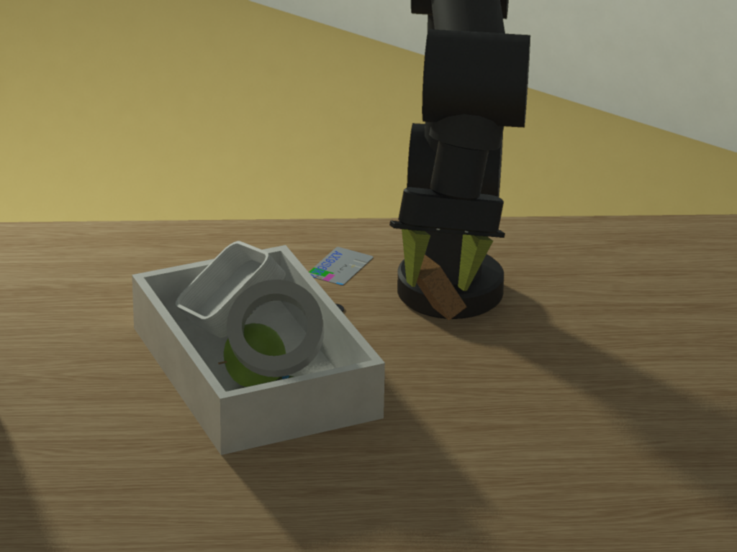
1 metre — is the tray seen at (226, 285) closer than that to the camera? (Y/N)
=> N
Camera-to-card seen at (340, 266) range?
=> 3.02 metres
Which is the far one, the spot at pixel (157, 433) or the spot at pixel (730, 149)?
=> the spot at pixel (730, 149)
For the log: distance between the card seen at (340, 266) and the tray seen at (226, 285)?
=> 0.22 metres
Say the depth of the box seen at (439, 290).
=> 2.58 metres
Camera distance of the spot at pixel (263, 358)?
=> 2.68 metres
What's the distance to the spot at pixel (299, 310) from the camera position?
=> 2.88 metres
Say which is nearer to the lens: the spot at pixel (338, 487) or the spot at pixel (507, 176).
=> the spot at pixel (338, 487)
